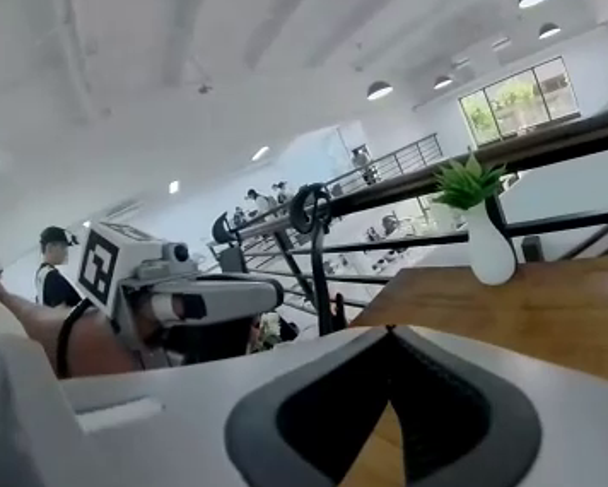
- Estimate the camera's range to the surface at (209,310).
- 21.9cm.
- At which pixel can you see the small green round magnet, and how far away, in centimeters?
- No small green round magnet in this image.
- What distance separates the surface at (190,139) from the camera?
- 479.1cm.
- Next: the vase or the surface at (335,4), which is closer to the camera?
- The vase.
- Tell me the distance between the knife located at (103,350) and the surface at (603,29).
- Not in this picture.
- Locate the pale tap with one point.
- Not visible.
